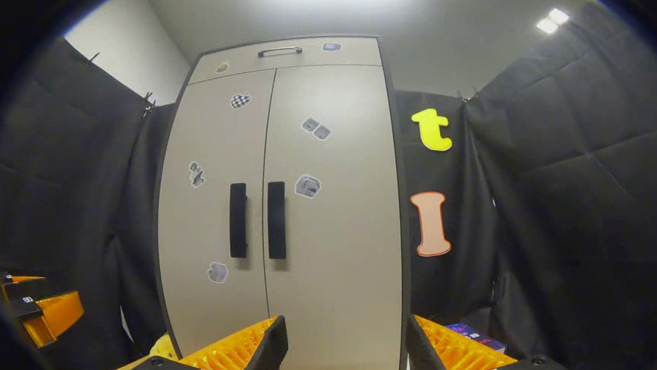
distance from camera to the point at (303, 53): 53.0 centimetres
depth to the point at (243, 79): 51.8 centimetres
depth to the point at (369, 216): 42.7 centimetres
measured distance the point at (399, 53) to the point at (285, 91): 113.6 centimetres
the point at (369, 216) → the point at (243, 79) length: 46.6 centimetres
